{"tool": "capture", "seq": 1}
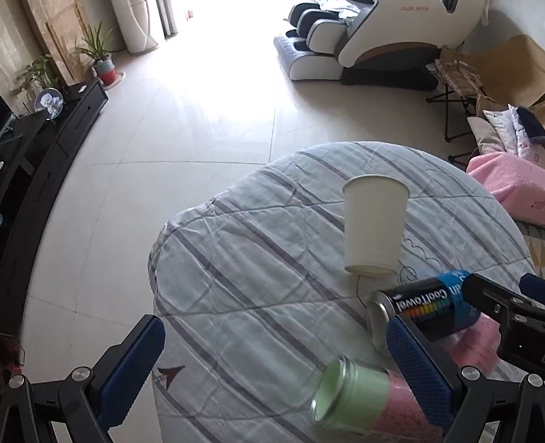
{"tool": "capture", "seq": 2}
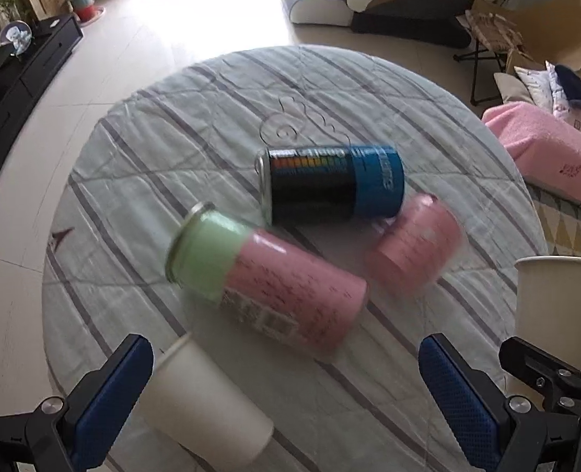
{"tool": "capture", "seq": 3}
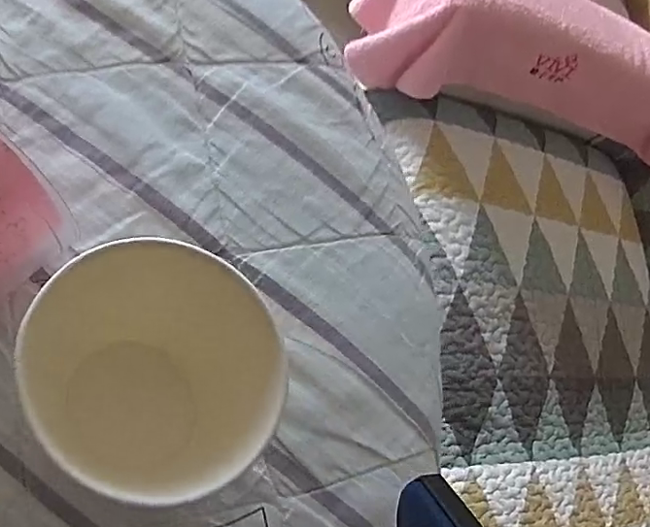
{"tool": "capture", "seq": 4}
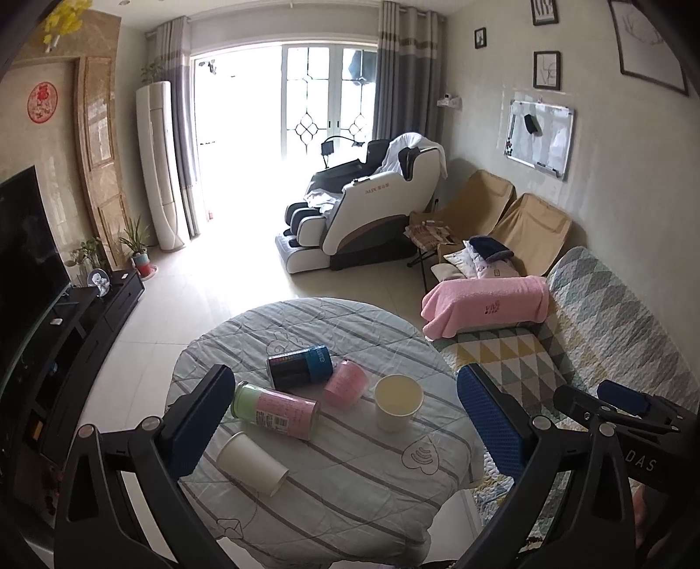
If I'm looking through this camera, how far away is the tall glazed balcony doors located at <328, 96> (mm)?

2263 mm

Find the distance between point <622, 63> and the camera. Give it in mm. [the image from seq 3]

813 mm

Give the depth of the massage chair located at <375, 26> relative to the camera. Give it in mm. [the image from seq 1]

1076 mm

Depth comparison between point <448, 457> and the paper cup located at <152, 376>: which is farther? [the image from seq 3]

Point <448, 457>

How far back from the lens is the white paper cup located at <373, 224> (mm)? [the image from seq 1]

238 mm

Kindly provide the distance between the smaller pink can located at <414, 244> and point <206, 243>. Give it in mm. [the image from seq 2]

149 mm

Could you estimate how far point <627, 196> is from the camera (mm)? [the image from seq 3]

998 mm

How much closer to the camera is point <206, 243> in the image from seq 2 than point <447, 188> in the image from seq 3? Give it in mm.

585 mm

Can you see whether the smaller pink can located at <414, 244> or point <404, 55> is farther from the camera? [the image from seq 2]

Point <404, 55>

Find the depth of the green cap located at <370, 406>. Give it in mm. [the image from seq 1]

157 mm

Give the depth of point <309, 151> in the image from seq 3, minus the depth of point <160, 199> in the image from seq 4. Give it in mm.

-1750 mm

